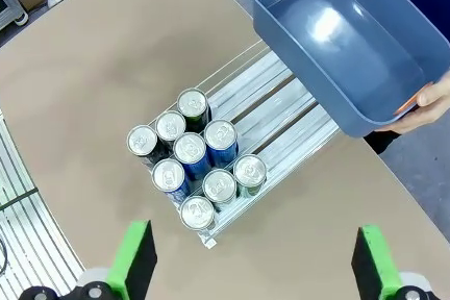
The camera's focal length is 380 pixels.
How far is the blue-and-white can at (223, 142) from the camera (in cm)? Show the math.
Actual span ≈ 4.7 cm
Opposite edges: (207, 145), (237, 141)
Span in the image = √((237 - 207)² + (145 - 141)²) = 30 px
Distance = focal length × actual span / span in the image = 380 × 4.7 / 30 = 59.5 cm
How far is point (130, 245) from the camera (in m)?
0.131
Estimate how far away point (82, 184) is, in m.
0.697
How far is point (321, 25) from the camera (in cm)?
59.6
